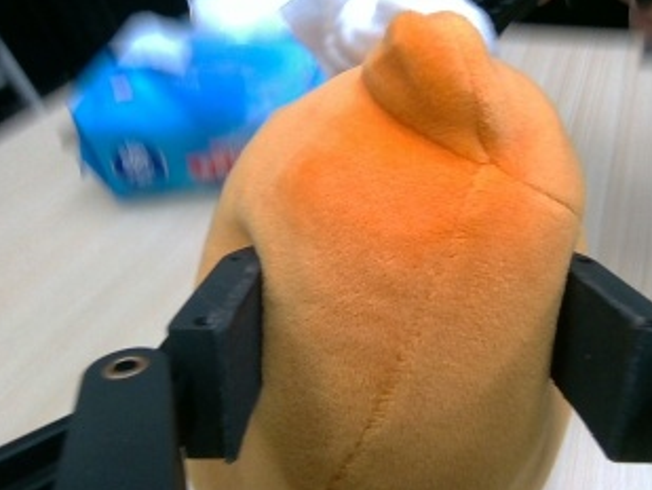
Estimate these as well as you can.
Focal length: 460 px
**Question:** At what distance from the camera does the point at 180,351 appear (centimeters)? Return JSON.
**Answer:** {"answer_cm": 6.7}

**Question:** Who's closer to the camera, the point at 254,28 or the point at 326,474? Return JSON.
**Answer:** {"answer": "point at 326,474"}

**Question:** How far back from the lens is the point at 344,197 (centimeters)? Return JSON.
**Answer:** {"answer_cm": 8.1}

